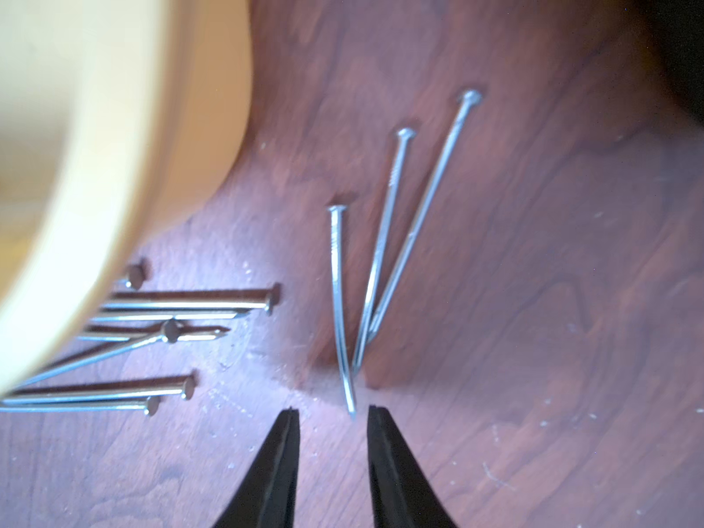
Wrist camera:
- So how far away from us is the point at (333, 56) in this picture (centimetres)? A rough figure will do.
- 8 centimeters
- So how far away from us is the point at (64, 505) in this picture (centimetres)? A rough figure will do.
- 12 centimeters
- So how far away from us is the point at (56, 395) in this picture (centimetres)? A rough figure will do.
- 10 centimeters
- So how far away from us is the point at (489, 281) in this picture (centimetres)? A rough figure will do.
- 10 centimeters
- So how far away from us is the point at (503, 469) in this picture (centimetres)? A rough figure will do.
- 12 centimeters
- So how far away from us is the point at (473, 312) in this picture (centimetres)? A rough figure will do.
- 10 centimeters
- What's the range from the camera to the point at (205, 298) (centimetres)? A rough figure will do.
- 9 centimeters
